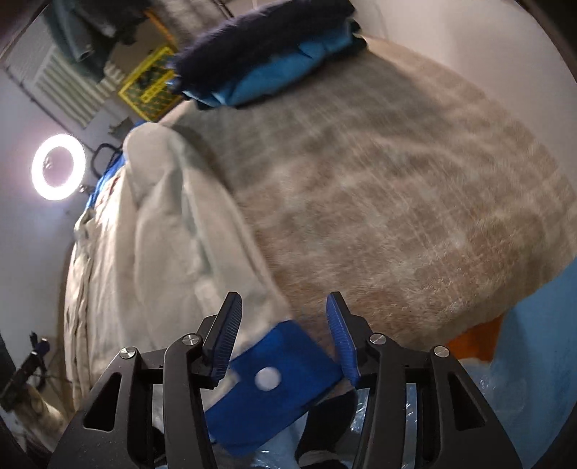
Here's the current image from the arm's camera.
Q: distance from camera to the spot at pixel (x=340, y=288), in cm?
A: The camera is 14.0 centimetres from the spot at pixel (x=340, y=288).
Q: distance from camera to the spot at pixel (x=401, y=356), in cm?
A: The camera is 6.5 centimetres from the spot at pixel (x=401, y=356).
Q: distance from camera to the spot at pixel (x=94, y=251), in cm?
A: The camera is 33.0 centimetres from the spot at pixel (x=94, y=251).
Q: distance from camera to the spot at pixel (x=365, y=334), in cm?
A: The camera is 8.1 centimetres from the spot at pixel (x=365, y=334).
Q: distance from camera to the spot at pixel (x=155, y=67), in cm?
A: The camera is 65.9 centimetres from the spot at pixel (x=155, y=67).
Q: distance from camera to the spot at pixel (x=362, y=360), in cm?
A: The camera is 7.0 centimetres from the spot at pixel (x=362, y=360).
